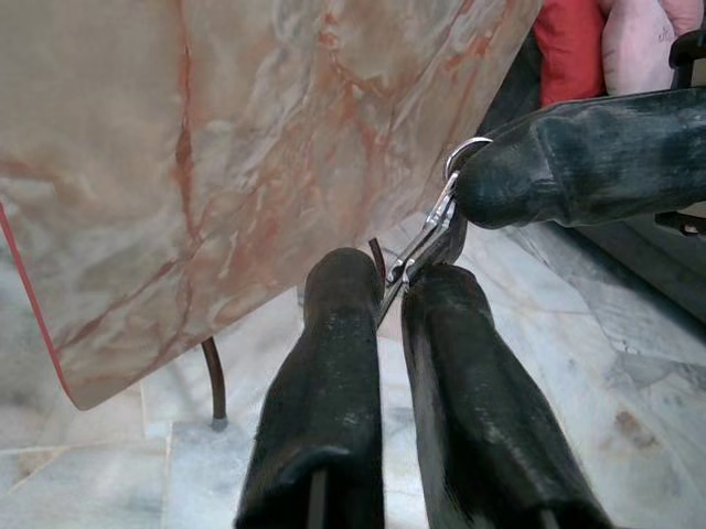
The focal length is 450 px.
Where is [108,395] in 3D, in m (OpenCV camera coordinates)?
(-0.300, 0.159, 0.551)

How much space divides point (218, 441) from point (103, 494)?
18.8cm

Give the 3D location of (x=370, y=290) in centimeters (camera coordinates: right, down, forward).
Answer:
(0.4, 0.5, 9.1)

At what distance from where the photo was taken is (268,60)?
1.322 ft

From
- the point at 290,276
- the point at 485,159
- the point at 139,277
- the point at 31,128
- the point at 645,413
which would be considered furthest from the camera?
the point at 645,413

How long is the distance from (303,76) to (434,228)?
0.393m

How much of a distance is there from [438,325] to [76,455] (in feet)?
2.790

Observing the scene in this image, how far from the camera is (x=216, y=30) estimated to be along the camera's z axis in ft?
1.127

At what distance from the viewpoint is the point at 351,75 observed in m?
0.514

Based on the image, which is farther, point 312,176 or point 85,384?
point 312,176

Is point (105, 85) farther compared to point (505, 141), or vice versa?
point (105, 85)

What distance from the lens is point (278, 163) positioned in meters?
0.518

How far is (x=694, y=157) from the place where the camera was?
0.105 m

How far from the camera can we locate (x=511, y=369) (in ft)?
0.220

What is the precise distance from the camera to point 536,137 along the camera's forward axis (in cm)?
10.3

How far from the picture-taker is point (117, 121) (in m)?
0.331

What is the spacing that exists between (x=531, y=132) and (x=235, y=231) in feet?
1.548

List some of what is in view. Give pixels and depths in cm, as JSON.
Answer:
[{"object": "small metal key", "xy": [425, 236], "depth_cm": 11.2}]
